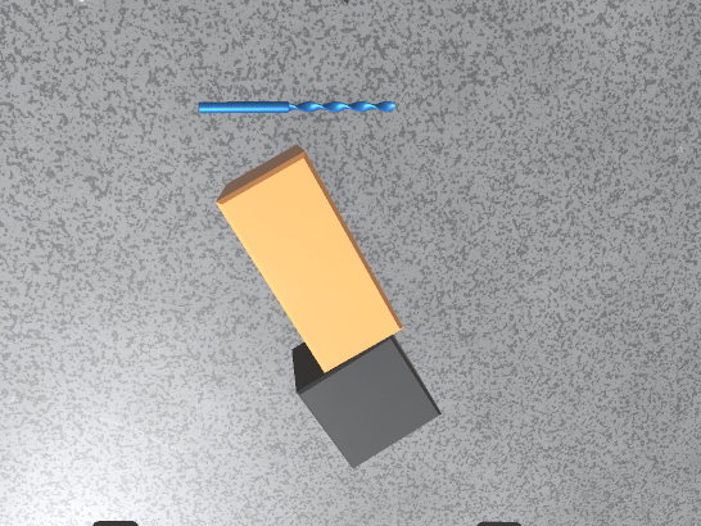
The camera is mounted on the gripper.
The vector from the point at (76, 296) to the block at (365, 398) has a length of 10 centimetres.
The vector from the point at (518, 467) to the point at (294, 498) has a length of 9 centimetres.
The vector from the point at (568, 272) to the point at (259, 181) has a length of 12 centimetres.
